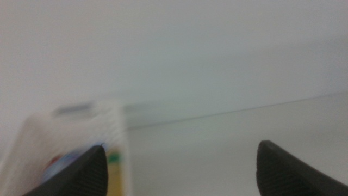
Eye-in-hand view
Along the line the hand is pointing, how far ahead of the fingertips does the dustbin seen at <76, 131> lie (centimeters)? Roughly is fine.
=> 35 cm.
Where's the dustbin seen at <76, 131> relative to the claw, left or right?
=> Left.
